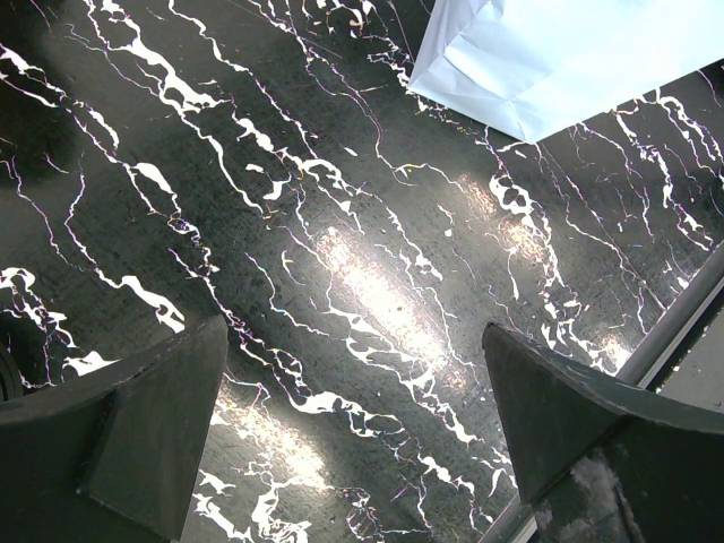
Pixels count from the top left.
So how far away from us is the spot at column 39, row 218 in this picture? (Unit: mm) Close to 268 mm.
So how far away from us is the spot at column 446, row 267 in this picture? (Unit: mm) Close to 338 mm.
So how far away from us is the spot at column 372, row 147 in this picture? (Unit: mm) Close to 323 mm.
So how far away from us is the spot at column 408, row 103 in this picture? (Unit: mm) Close to 330 mm.
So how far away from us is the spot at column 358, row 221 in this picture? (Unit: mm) Close to 320 mm.
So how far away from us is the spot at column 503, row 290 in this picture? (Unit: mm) Close to 352 mm.
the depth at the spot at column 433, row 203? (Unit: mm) I'd estimate 336 mm.
